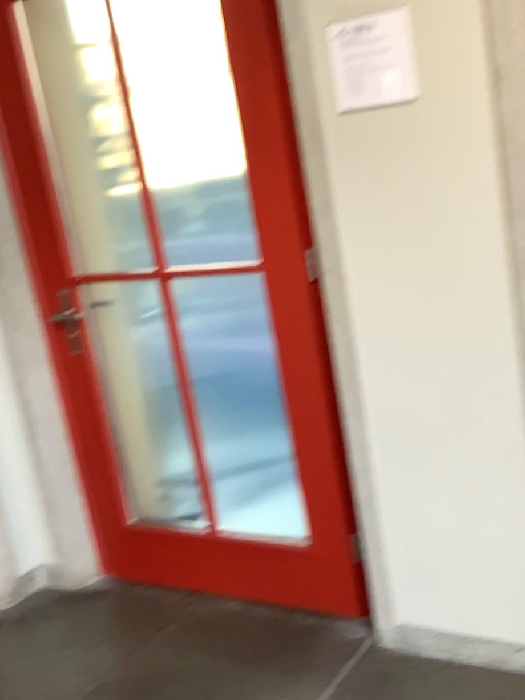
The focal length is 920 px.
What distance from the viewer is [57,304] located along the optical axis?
3.13m

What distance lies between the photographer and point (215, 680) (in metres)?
2.63

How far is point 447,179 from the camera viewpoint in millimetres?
2178

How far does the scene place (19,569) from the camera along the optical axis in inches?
137

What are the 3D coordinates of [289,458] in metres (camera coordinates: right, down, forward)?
(0.08, 0.33, 2.79)

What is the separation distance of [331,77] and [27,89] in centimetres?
113

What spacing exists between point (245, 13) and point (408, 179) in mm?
640

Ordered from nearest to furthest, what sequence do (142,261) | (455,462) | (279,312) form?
1. (455,462)
2. (279,312)
3. (142,261)

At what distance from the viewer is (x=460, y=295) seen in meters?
2.24

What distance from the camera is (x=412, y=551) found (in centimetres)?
253

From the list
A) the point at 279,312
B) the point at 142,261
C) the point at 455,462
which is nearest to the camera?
the point at 455,462

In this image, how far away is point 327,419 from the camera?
265cm

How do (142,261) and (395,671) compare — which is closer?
(395,671)

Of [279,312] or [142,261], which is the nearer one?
[279,312]

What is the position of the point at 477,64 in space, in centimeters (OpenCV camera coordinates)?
(49, -65, 205)

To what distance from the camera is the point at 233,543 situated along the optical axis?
119 inches

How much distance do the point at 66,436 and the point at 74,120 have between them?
3.56 feet

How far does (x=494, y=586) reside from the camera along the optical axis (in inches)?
95.6

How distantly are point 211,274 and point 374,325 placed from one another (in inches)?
22.8

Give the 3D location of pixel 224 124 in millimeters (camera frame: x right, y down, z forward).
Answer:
(-105, -623, 2544)

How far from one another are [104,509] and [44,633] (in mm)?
454

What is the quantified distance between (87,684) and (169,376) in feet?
3.14
